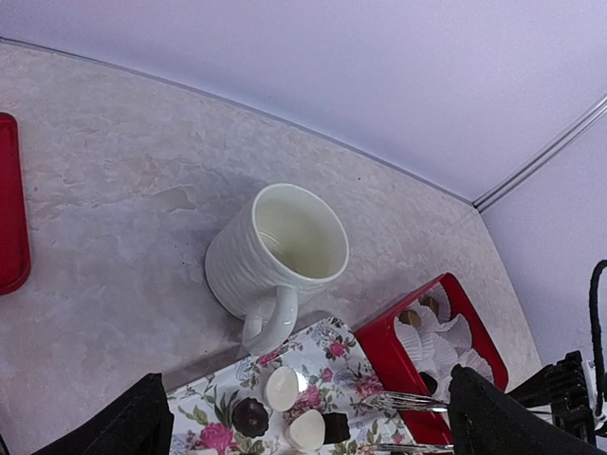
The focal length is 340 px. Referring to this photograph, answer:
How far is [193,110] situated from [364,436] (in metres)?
0.413

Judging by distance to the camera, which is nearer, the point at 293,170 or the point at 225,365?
the point at 225,365

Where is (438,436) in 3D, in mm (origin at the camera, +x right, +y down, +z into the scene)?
(129, 201, 262)

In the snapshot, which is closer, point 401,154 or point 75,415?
point 75,415

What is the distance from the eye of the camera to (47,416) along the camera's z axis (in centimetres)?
14.6

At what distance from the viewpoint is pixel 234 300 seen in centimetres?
25.7

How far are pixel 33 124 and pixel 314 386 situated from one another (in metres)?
0.367

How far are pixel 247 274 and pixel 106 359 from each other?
0.121 meters

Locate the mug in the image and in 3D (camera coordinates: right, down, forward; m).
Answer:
[245, 256], at (-0.042, 0.020, 0.235)

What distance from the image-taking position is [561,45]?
44.8 centimetres

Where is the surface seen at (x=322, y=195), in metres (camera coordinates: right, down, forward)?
(0.025, -0.043, 0.445)

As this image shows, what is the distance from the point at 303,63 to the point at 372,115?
0.167 m

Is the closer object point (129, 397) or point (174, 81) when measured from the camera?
point (129, 397)

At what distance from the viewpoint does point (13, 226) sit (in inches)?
7.46

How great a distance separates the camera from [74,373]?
0.569ft

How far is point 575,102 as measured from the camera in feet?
1.930

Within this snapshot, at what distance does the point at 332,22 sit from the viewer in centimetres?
39.6

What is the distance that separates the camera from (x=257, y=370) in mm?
250
